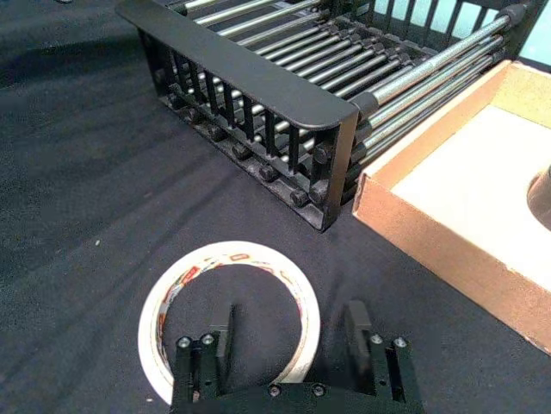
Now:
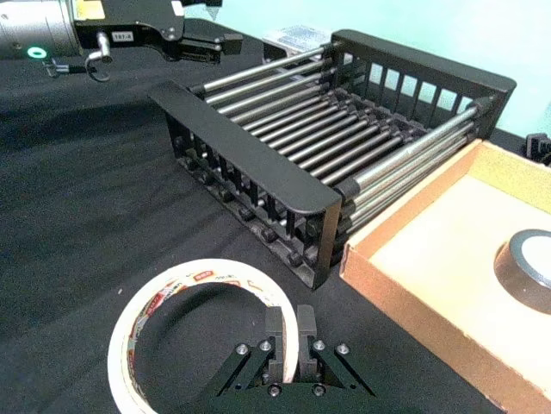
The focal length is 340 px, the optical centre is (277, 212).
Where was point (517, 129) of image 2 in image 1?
[543, 55]
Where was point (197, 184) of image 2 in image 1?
[183, 123]
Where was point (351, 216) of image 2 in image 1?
[366, 143]
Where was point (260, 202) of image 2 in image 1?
[257, 138]
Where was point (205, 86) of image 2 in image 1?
[186, 5]
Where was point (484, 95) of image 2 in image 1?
[515, 3]
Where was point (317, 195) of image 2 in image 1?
[328, 107]
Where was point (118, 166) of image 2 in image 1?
[91, 107]
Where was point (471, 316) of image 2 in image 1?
[504, 253]
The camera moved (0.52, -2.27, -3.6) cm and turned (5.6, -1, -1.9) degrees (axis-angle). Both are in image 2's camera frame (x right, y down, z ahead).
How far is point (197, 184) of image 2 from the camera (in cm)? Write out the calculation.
Same point in image 1: (183, 123)
Lens distortion: small
With the camera's turn undone = (183, 123) rotated by (-5.6, 1, 1.9) degrees = (194, 155)
Shift in y = 155 - 184 = -29 px
Pixels from centre = 155 - 212 = -57 px
Depth = (focal length × move down - pixels from centre × move ahead) / shift = (340 × (-2.27) - (-57) × (-3.6)) / (-29) = (-771.8 - 205.2) / (-29) = -977 / (-29) = 33.7 cm
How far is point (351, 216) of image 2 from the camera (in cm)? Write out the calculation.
Same point in image 1: (366, 143)
Lens distortion: small
With the camera's turn undone = (366, 143) rotated by (-5.6, 1, 1.9) degrees = (373, 180)
Shift in y = 180 - 216 = -36 px
Pixels from centre = 180 - 212 = -32 px
Depth = (focal length × move down - pixels from centre × move ahead) / shift = (340 × (-2.27) - (-32) × (-3.6)) / (-36) = (-771.8 - 115.2) / (-36) = -887 / (-36) = 24.6 cm
